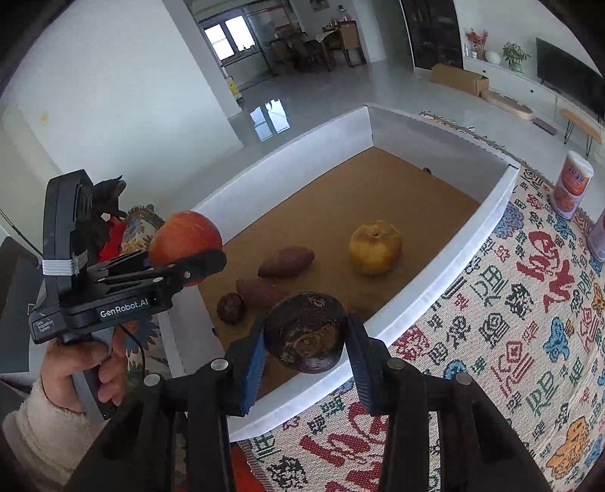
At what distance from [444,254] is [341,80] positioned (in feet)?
10.84

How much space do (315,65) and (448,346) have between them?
178.77 inches

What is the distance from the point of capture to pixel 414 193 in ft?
1.10

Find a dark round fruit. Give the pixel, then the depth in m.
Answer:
(305, 332), 0.102 m

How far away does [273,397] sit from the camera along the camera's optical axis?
154 mm

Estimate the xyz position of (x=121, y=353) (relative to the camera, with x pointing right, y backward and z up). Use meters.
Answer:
(-0.158, -0.141, -0.080)

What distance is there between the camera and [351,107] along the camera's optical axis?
178.8cm

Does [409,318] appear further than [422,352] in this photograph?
No

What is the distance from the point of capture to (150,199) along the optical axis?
1.67 m

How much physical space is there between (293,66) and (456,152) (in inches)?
193.34

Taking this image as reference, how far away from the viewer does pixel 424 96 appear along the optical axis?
1640 millimetres

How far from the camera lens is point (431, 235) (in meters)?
0.29

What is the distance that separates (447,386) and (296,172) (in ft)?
1.27

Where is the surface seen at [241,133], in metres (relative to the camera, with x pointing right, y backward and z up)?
(-0.666, -2.096, 1.318)

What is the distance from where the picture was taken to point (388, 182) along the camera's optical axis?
1.201 ft

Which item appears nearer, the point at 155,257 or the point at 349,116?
the point at 155,257

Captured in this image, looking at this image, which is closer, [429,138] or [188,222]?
[188,222]

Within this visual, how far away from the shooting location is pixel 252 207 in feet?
1.26
